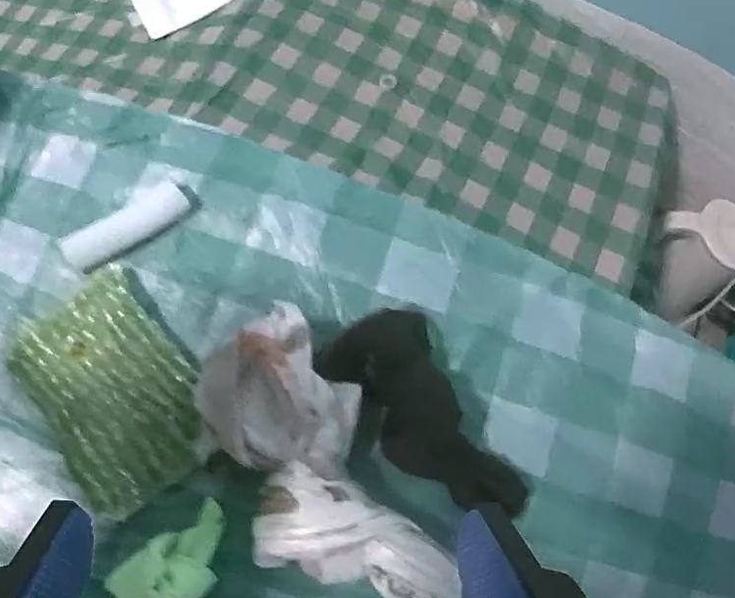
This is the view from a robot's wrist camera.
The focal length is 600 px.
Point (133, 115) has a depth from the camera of 0.319 metres.
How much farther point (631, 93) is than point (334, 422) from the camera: 0.515 metres.
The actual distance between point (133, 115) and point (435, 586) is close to 0.291 metres.
